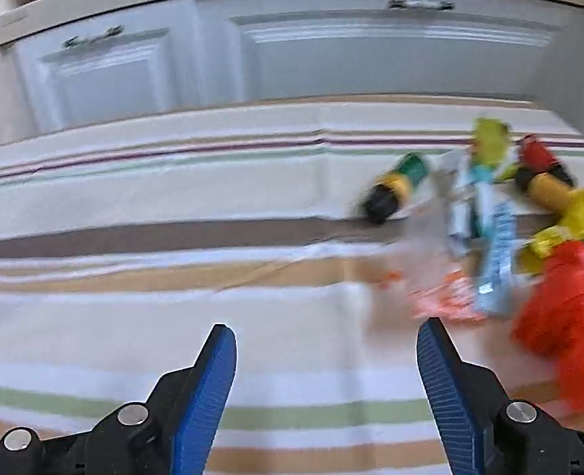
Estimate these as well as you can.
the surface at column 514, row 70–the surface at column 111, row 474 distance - 0.885 meters.
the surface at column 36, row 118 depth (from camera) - 0.710 meters.
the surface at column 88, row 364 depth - 0.192 meters.
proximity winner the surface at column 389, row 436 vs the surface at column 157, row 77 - The surface at column 389, row 436.
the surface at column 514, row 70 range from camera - 0.700 meters.
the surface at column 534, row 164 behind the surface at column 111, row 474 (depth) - 0.240 meters.
